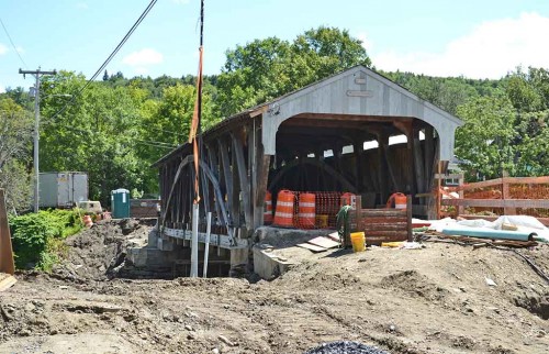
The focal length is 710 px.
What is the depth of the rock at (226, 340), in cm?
844.1
